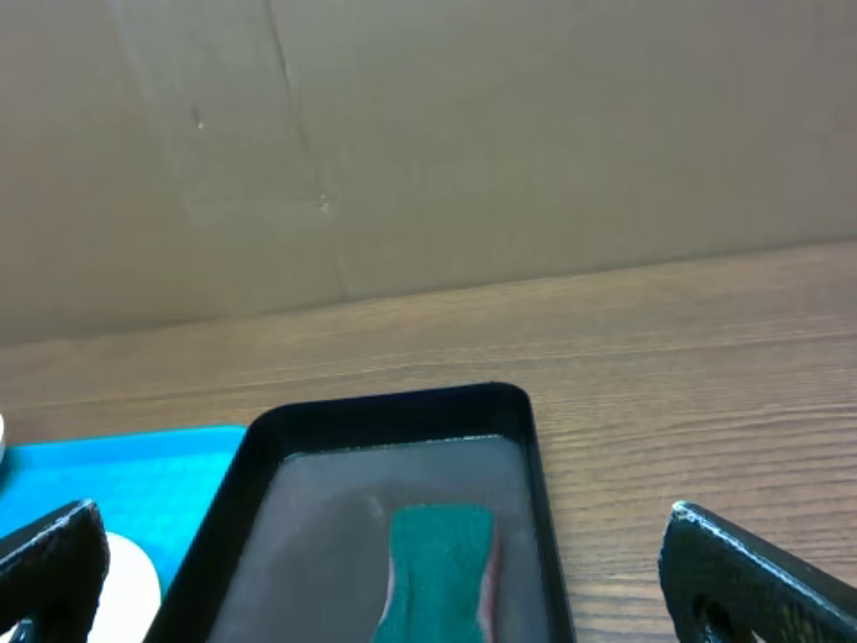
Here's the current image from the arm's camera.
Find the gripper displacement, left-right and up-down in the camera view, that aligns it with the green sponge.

right: 30 mm, down: 145 mm

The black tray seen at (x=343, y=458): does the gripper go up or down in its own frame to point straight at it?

down

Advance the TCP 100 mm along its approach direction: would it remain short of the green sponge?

yes

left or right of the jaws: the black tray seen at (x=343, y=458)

left

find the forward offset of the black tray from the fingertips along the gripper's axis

about 255 mm

